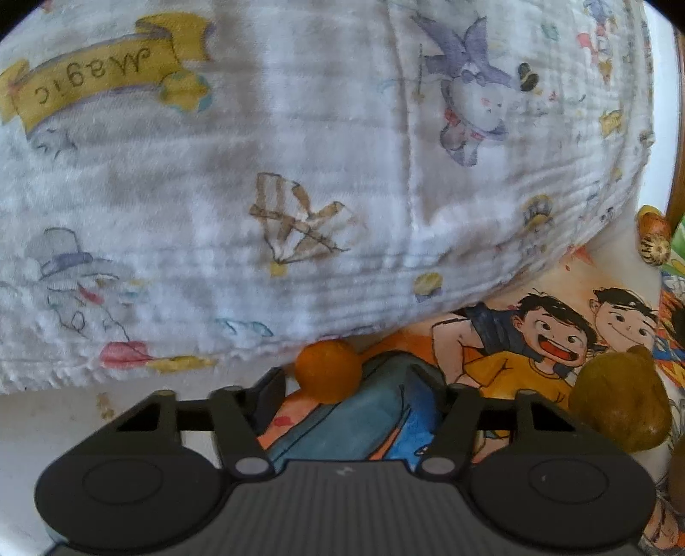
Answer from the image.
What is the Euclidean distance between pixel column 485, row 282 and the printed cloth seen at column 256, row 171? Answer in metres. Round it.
0.12

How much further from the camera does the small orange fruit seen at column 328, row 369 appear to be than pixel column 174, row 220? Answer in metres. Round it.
0.06

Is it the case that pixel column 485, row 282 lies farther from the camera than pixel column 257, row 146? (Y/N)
Y

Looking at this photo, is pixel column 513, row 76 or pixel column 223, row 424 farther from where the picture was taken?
pixel column 513, row 76

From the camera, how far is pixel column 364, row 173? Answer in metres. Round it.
0.10

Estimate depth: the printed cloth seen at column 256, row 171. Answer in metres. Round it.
0.08

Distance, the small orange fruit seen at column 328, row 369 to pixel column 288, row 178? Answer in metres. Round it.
0.09

